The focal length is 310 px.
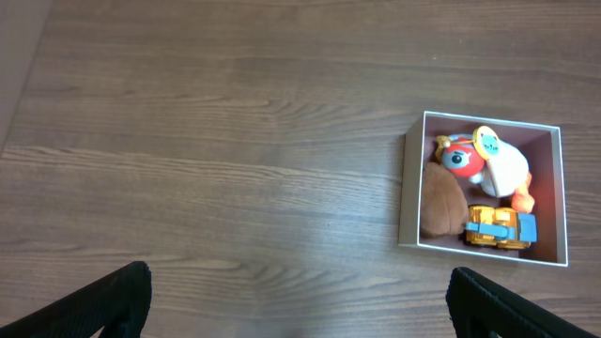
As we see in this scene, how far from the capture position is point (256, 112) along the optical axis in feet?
1.788

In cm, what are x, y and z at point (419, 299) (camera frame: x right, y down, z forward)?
(17.9, 19.8, 46.4)

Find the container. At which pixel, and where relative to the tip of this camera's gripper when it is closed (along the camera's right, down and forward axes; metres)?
(410, 192), offset (0.163, 0.000, 0.359)

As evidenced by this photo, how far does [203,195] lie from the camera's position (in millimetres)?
511

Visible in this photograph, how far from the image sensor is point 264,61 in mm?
569

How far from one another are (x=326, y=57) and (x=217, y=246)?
38.6 centimetres

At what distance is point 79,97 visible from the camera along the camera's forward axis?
0.563m

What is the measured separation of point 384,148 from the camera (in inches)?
20.57

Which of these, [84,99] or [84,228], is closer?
[84,228]

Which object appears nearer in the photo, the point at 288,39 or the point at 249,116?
the point at 249,116

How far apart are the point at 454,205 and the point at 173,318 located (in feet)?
1.465

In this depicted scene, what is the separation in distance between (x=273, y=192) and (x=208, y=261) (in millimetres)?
151

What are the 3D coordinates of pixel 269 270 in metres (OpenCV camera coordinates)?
(-0.051, 0.159, 0.480)

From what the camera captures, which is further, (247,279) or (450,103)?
(450,103)

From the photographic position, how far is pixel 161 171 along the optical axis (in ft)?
1.718

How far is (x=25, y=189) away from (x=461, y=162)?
710 mm

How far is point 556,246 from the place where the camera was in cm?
39.8

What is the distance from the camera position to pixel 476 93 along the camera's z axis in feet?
1.777
